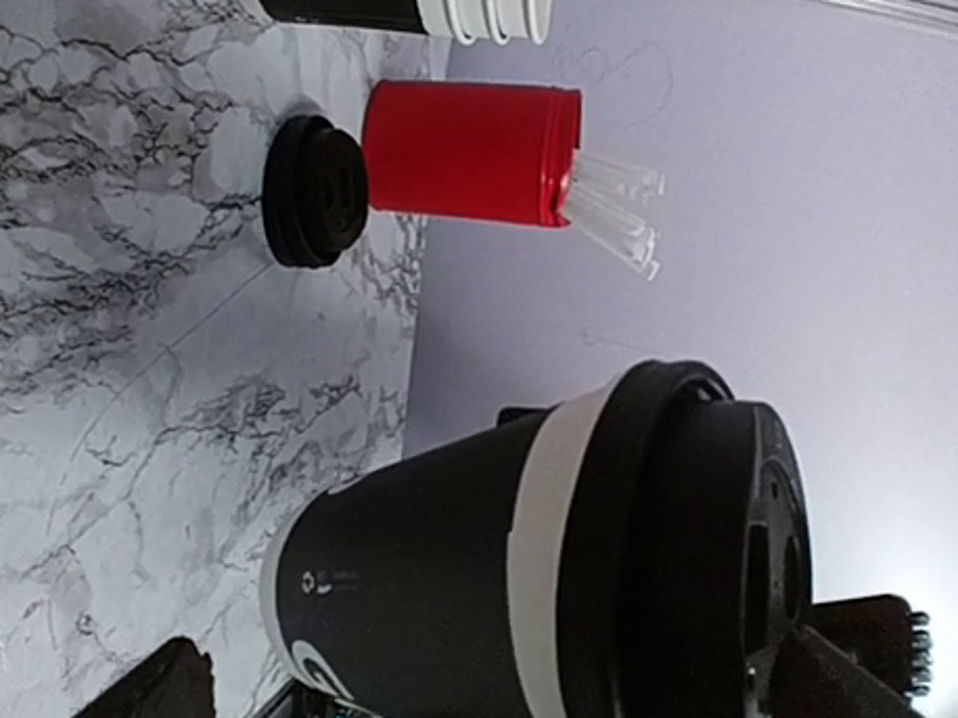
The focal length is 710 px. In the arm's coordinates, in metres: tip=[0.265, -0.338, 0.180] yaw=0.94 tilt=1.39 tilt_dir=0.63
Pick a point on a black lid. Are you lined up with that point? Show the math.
Black lid: pixel (314, 183)
Spot straight below the gripper: (490, 678)
Gap right in the image ≈ 0.267 m, ignoring height (the point only appears left of the landing spot because of the viewpoint)
Gap up in the image ≈ -0.093 m, ignoring height (the point only appears above the landing spot because of the viewpoint)
Image right, in the arm's axes = (cos(yaw), sin(yaw)) = (cos(0.94), sin(0.94)) = (0.590, 0.808)
Image up, in the arm's axes = (-sin(yaw), cos(yaw)) = (-0.808, 0.590)
Move = gap right * image right + gap up * image up = 0.267 * (0.590, 0.808) + (-0.093) * (-0.808, 0.590) = (0.233, 0.161) m
New position = tip + move = (0.265, -0.338) + (0.233, 0.161) = (0.498, -0.177) m
Distance to move = sqrt(0.233^2 + 0.161^2) = 0.283 m
Lined up (within 0.02 m)? 0.283 >= 0.02, so no
